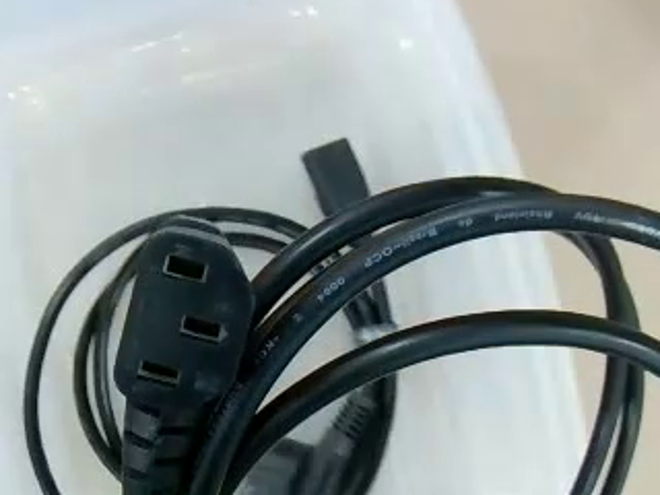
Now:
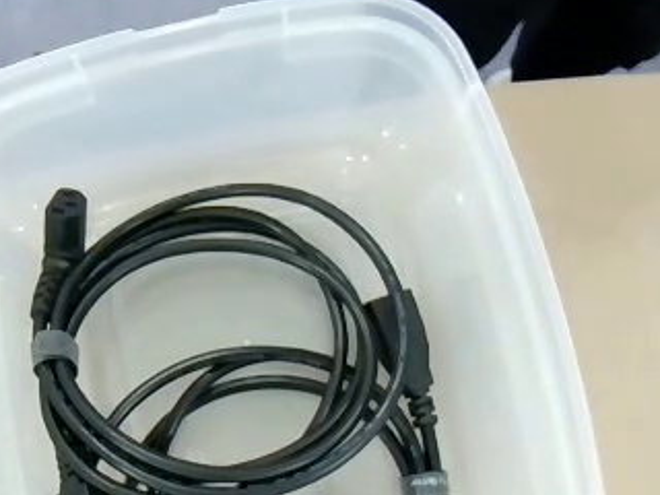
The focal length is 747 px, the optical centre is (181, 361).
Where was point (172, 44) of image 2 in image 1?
out of view
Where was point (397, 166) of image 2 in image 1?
[343, 19]
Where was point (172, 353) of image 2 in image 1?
[127, 217]
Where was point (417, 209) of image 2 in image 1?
[365, 60]
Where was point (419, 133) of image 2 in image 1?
out of view
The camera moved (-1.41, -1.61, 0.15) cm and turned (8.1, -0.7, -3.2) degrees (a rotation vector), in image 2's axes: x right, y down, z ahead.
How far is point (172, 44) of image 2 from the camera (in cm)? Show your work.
In image 1: out of view, so can't triangulate
Estimated depth ≈ 26.7 cm
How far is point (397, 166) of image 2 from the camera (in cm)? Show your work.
In image 1: (343, 19)
Lens distortion: too large to triangulate
Estimated depth ≈ 32.3 cm
